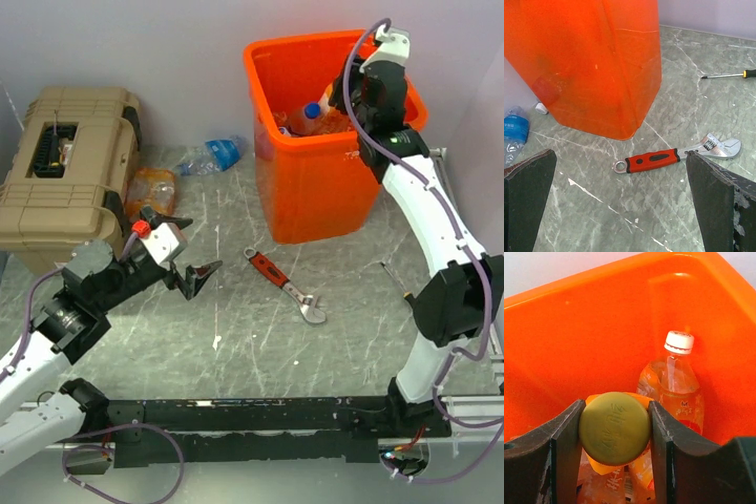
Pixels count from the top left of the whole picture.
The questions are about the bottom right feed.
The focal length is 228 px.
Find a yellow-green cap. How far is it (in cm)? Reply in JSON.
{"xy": [613, 433], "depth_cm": 11.7}
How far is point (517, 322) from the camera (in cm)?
23.5
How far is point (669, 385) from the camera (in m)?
0.25
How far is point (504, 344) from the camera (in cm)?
24.9
